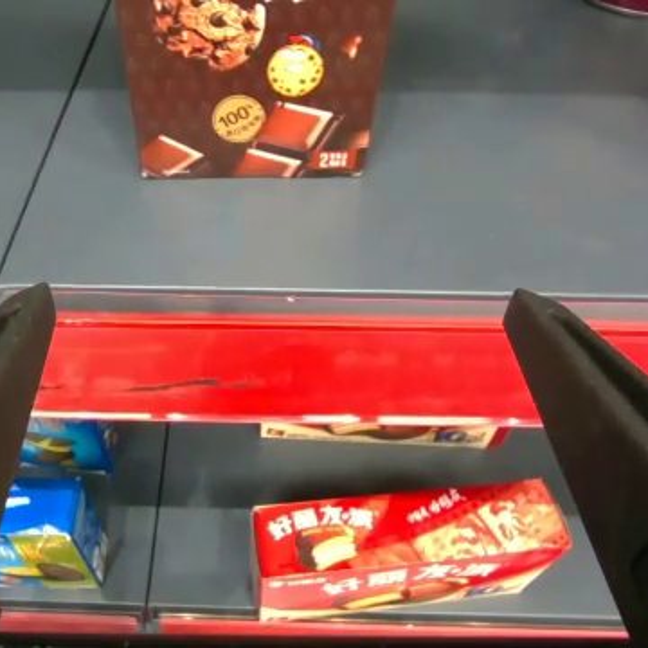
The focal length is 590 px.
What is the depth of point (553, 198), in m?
0.30
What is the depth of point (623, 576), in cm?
8.6
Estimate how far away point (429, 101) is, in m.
0.36
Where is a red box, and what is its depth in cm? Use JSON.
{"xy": [359, 555], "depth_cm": 45.9}
